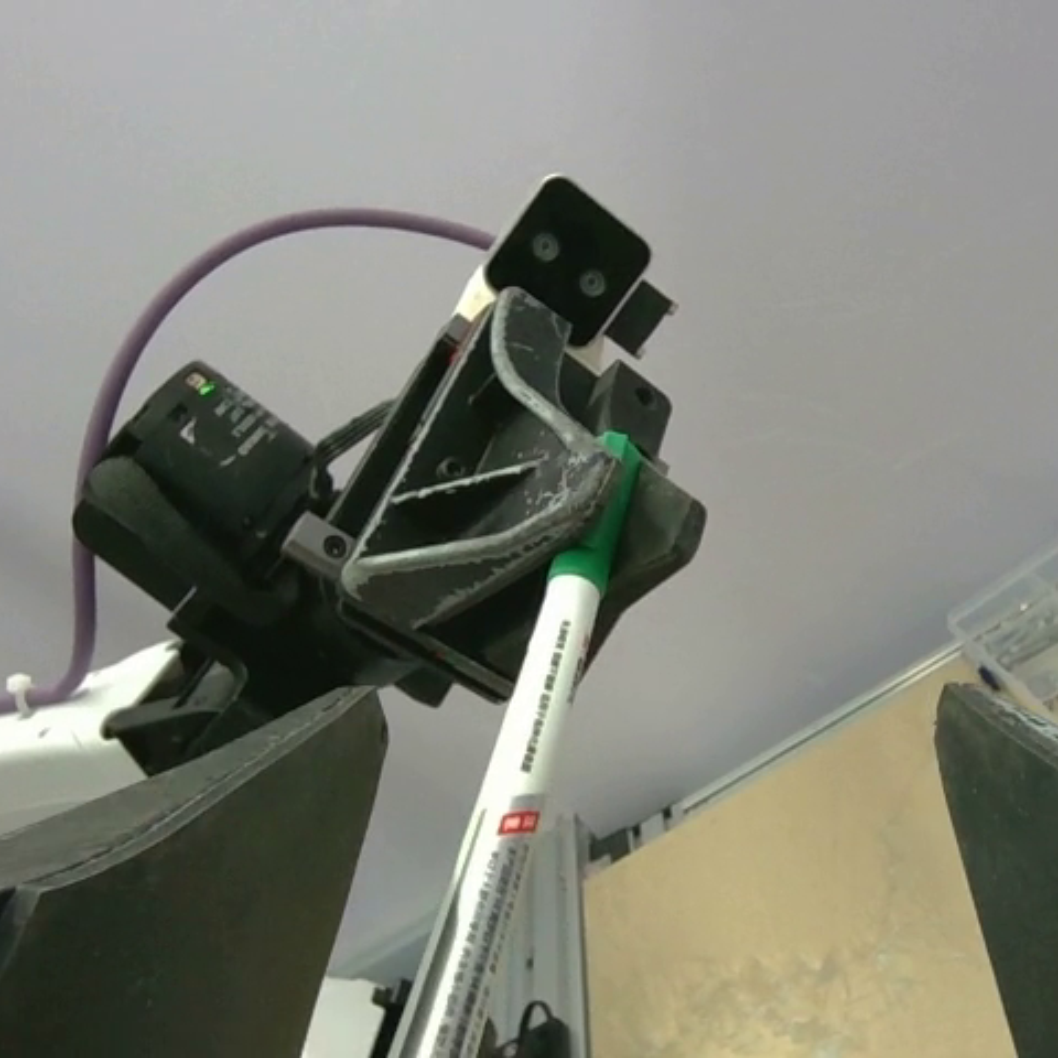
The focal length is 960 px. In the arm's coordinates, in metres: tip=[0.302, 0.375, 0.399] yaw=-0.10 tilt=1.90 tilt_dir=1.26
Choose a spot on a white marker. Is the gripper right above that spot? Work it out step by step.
White marker: at (534, 728)
Where the gripper would land: below the image
Gap right in the image ~ -0.015 m
Gap up in the image ~ -0.004 m
Image right, in the arm's axes = (cos(yaw), sin(yaw)) = (cos(-0.10), sin(-0.10)) = (0.995, -0.100)
Image up, in the arm's axes = (-sin(yaw), cos(yaw)) = (0.100, 0.995)
Move = gap right * image right + gap up * image up = -0.015 * (0.995, -0.100) + (-0.004) * (0.100, 0.995) = (-0.015, -0.002) m
Target = tip + move = (0.302, 0.375) + (-0.015, -0.002) = (0.287, 0.373) m
Distance to move = sqrt((-0.015)**2 + (-0.002)**2) = 0.015 m
Lined up (within 0.02 m)? 0.015 < 0.02, so yes
